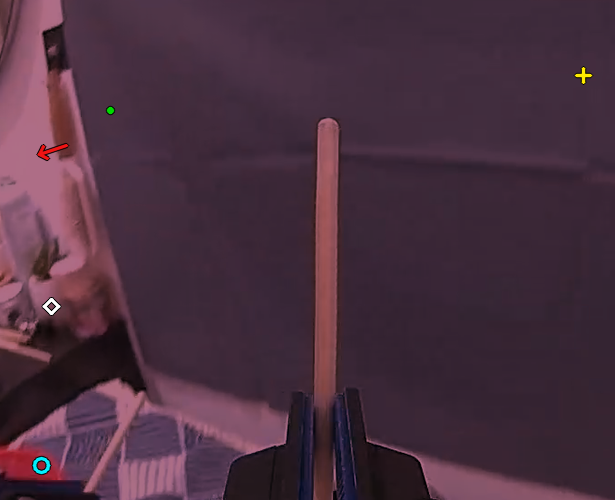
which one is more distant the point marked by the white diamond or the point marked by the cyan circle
the point marked by the white diamond

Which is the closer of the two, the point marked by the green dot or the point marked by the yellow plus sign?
the point marked by the yellow plus sign

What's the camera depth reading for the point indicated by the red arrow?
73.2 centimeters

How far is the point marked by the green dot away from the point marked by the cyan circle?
40.9 centimeters

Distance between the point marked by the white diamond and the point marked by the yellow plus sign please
72.8 centimeters

